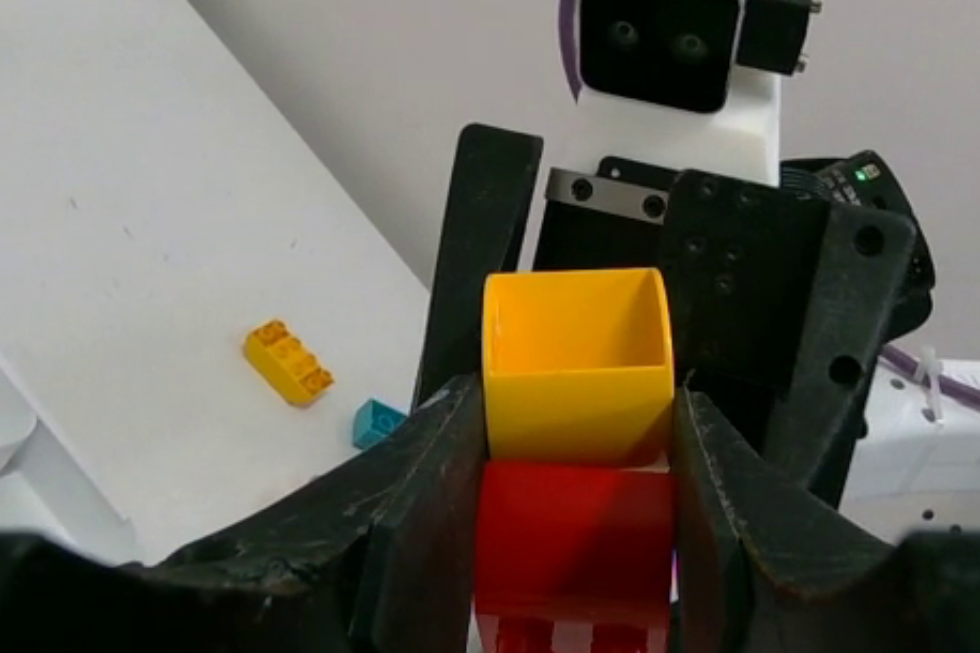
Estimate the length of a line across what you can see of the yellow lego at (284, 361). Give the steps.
Physical size ≈ 6.4 cm
Opposite edges: (253, 330), (318, 395)
Size in pixels = √((318 - 253)² + (395 - 330)²) = 92 px
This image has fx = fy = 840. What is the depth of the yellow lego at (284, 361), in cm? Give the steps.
Distance = focal length · physical size / size in pixels = 840 · 6.4 / 92 = 58.4 cm
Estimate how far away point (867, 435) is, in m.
0.350
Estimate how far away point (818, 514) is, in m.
0.088
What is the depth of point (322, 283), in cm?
70.6
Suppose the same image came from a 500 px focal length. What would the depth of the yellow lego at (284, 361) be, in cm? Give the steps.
Distance = focal length · physical size / size in pixels = 500 · 6.4 / 92 = 34.8 cm
